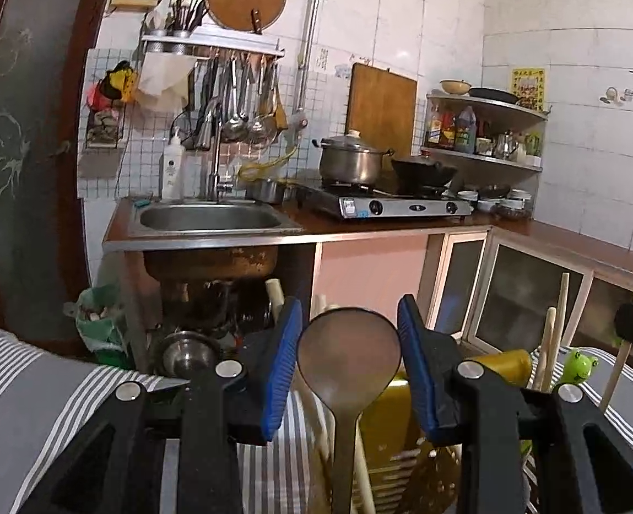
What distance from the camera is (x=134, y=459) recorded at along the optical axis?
0.176ft

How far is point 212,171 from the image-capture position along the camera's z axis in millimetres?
1258

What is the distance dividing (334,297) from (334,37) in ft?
3.864

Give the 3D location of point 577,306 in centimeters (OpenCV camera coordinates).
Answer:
(103.2, 22.8, 106.1)

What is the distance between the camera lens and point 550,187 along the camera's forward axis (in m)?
1.593

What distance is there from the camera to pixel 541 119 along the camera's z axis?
5.096 feet

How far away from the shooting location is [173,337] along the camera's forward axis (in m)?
1.089

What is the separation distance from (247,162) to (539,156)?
1615mm

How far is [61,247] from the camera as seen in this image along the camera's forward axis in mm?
1132

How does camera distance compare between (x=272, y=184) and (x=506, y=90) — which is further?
(x=506, y=90)

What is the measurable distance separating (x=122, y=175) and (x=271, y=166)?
0.635 metres

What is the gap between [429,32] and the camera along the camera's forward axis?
1.590 m

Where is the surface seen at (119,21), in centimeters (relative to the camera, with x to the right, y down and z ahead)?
(-80.5, -88.1, 92.5)

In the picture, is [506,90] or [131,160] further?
[506,90]

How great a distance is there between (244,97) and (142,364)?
3.445 ft

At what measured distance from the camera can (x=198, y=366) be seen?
1081mm

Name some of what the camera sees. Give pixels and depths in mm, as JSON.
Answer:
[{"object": "stove", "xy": [393, 203], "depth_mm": 1194}, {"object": "holder", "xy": [393, 428], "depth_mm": 154}]

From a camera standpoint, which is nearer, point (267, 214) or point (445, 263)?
point (267, 214)
